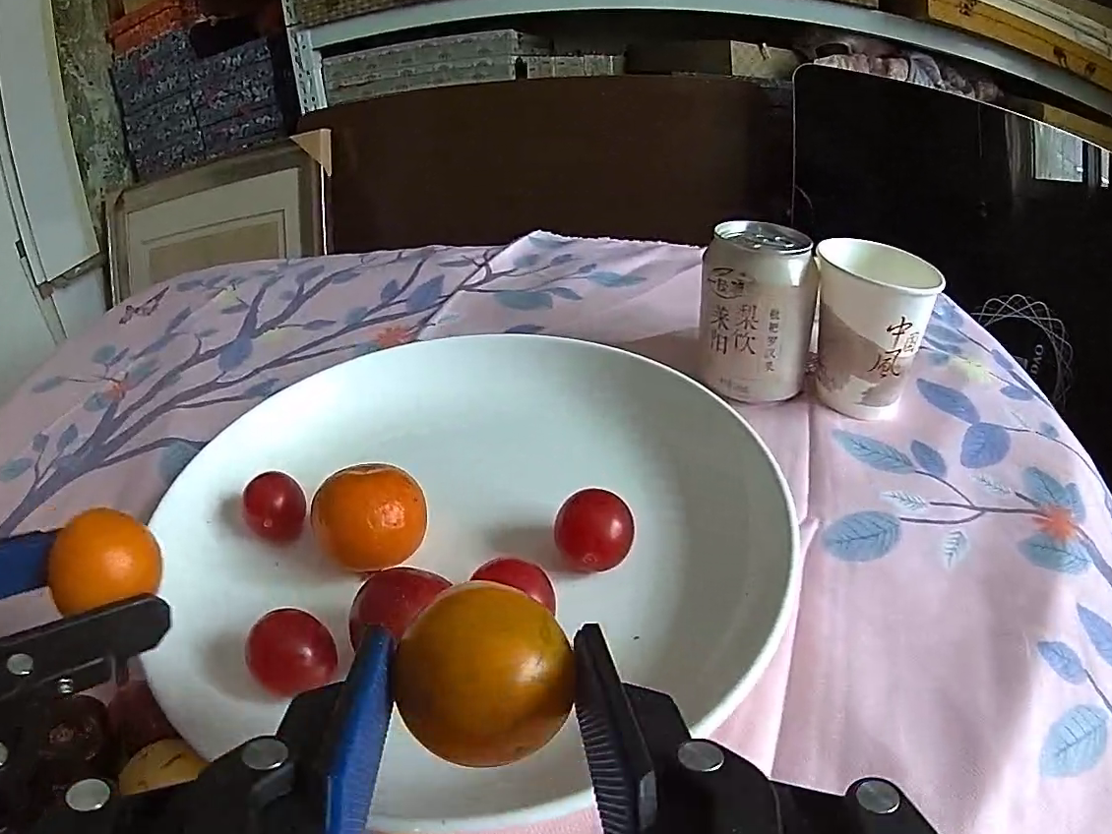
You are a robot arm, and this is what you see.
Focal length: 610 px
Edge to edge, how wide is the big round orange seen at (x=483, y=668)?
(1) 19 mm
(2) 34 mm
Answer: 2
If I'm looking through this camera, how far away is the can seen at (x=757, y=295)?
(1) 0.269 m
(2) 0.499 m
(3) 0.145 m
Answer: 1
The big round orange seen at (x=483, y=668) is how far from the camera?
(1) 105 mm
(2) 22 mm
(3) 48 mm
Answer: 1
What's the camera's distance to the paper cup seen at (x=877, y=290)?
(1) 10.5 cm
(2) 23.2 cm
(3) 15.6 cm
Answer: 2
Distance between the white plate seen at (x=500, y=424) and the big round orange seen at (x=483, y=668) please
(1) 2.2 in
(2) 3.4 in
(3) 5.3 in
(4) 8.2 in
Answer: 4
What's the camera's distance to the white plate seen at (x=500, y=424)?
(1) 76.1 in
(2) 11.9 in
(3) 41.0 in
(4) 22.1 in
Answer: 2
